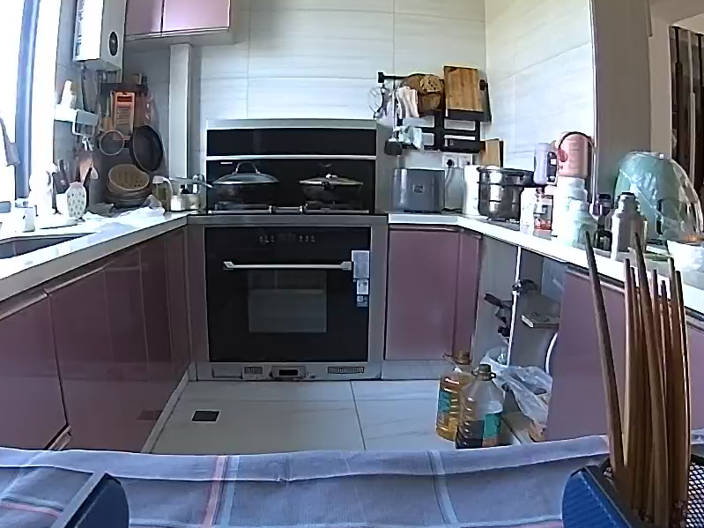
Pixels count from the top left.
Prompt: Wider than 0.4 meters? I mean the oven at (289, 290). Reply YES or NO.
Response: YES

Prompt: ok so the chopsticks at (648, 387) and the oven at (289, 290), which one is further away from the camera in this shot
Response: In terms of distance to the camera, between the chopsticks at (648, 387) and the oven at (289, 290) the larger belongs to the oven.

